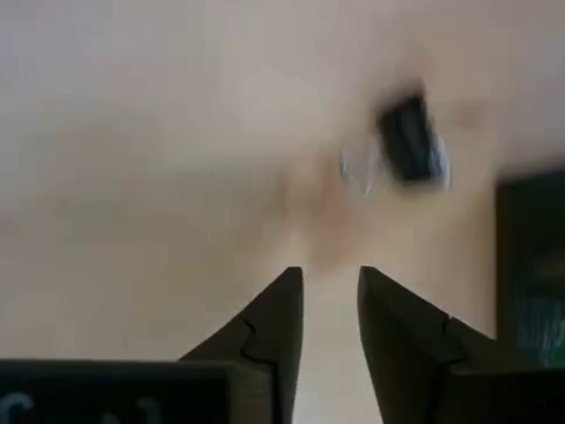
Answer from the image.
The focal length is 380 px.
Depth reading at point x=363, y=34, in millimeters? Tell me briefly.
Answer: Its depth is about 131 mm.
How far back from the lens is point x=133, y=124, in millimeters? Tell me briefly.
Answer: I'd estimate 101 mm.
Tell me: point x=550, y=328 or point x=124, y=92, which is nearer the camera? Tell me briefly.
Answer: The nearer one is point x=124, y=92.
Estimate the camera's range to point x=459, y=75. Report lengths in millimeters. Tell me briefly.
Answer: About 156 mm from the camera.
